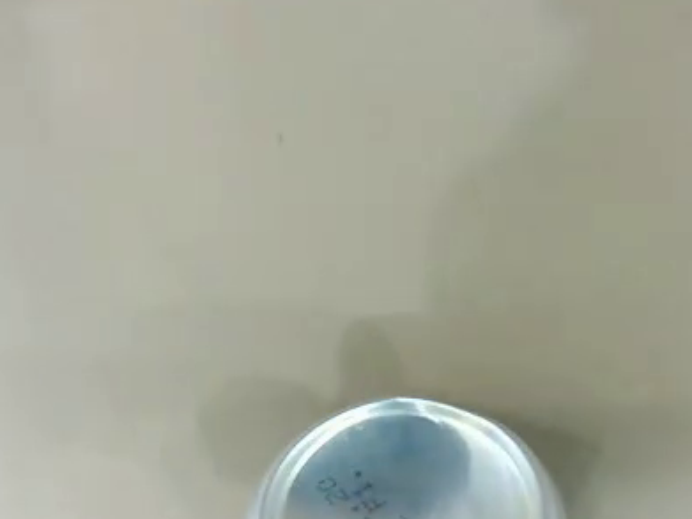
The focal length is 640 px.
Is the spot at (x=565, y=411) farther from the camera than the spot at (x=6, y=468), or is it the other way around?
The spot at (x=6, y=468)
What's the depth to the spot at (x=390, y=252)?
11.2 cm
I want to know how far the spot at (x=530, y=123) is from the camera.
9.4 cm
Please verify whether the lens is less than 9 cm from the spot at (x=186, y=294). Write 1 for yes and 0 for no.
0
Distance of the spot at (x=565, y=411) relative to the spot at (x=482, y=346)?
2.2 cm
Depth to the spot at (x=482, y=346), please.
11.5 cm
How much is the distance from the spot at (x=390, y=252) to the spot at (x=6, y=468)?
16.1 cm
